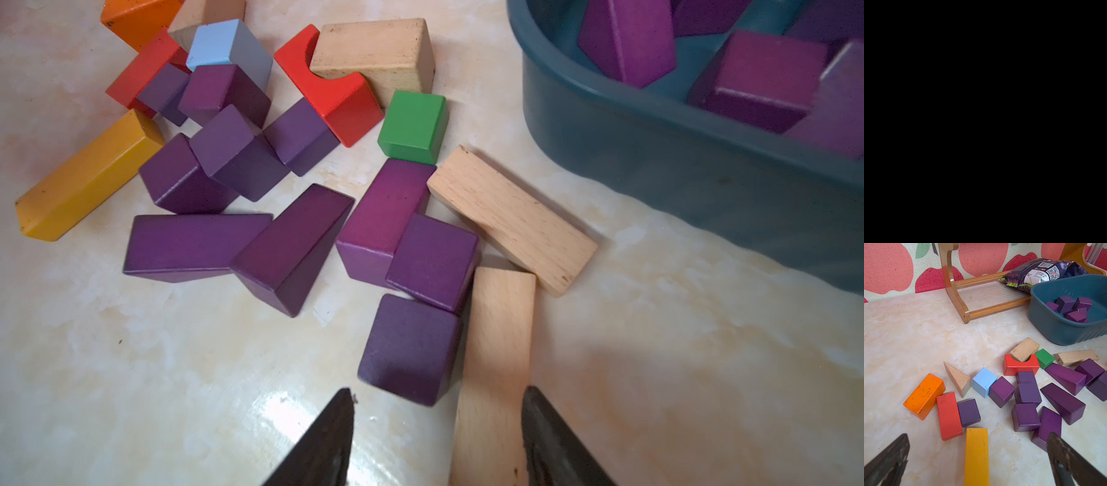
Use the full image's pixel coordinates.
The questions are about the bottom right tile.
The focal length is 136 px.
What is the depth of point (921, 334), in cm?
32.6
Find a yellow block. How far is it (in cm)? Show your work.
Pixel: (977, 463)
Edge pixels: (965, 457), (988, 457)
Apparent size = 988 - 965 = 23 px
Actual size ~ 2.9 cm
Depth = focal length * actual size / apparent size = 136 * 2.9 / 23 = 17.1 cm
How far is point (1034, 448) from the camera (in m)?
0.19
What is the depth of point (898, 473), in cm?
8.3
